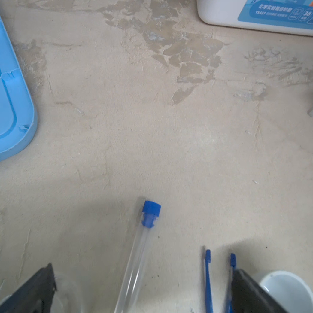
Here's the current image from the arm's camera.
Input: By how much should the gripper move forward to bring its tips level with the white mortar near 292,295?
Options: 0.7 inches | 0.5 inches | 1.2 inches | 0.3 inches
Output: 1.2 inches
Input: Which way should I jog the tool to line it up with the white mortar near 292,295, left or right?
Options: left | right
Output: right
